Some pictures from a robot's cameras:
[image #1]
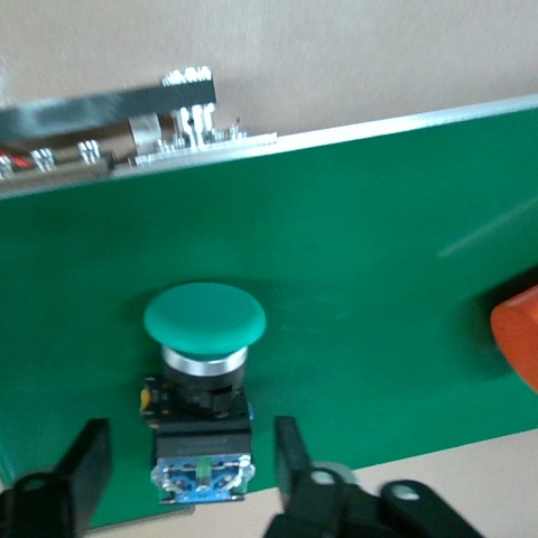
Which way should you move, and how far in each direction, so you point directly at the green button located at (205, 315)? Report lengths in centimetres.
right 0.6 and up 5.0
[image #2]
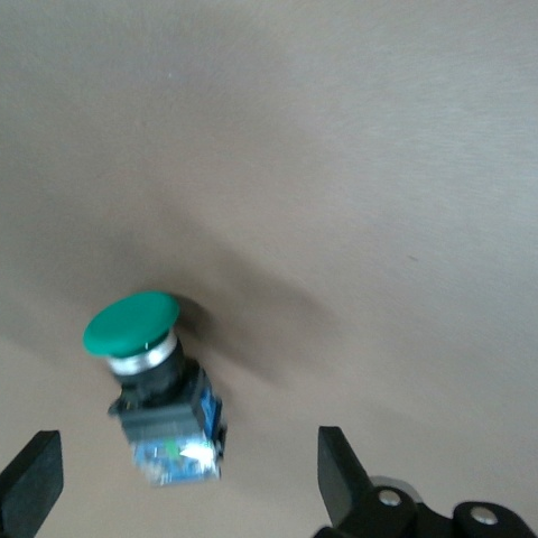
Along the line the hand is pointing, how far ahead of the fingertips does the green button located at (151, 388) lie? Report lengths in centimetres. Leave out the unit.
1.1
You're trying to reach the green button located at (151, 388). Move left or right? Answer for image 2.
left
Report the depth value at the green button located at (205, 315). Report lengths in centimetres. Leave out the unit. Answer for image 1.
14.7
